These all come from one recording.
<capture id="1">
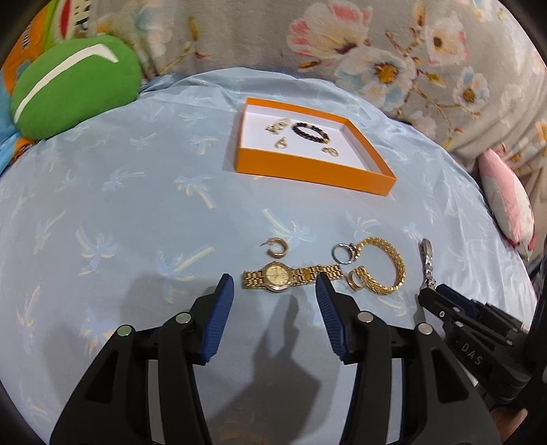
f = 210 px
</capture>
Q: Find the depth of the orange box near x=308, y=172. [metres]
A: 0.228
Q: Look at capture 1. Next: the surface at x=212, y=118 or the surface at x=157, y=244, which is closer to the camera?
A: surface at x=157, y=244
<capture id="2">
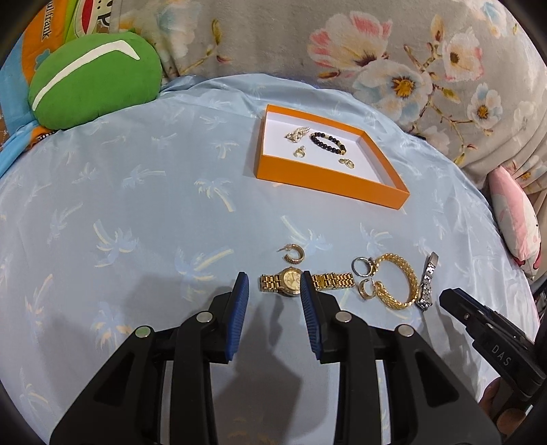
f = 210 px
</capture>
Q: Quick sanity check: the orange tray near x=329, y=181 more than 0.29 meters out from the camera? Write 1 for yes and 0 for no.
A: 0
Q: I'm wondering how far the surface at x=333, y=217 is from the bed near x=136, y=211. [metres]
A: 0.196
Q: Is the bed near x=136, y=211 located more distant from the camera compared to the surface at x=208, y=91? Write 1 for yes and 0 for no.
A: 0
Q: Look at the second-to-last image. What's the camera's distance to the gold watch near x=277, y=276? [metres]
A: 0.144
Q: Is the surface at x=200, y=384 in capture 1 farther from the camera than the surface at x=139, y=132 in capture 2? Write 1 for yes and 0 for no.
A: 0
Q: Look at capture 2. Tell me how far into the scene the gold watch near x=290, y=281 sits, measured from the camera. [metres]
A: 0.148
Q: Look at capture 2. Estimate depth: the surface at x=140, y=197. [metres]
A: 0.174
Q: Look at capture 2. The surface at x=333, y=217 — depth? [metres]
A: 0.218
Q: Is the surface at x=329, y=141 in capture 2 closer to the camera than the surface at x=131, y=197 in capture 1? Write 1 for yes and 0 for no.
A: 0
